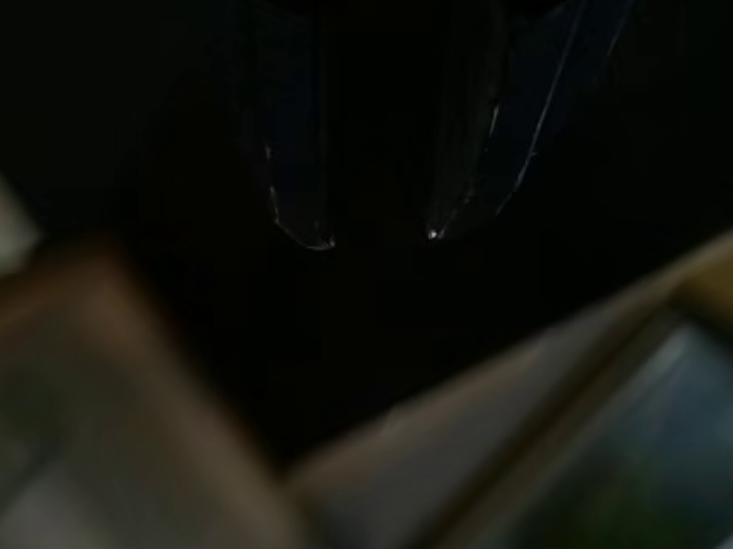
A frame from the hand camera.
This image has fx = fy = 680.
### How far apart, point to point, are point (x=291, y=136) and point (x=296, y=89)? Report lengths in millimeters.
6 millimeters.

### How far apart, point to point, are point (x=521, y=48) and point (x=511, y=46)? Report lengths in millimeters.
1 millimeter.

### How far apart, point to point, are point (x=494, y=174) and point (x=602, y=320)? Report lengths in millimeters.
616 millimeters.

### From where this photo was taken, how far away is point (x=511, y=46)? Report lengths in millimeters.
70 millimeters.

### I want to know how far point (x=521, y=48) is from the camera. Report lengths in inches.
2.8 inches.

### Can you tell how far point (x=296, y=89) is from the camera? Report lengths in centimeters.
7.3 centimeters.

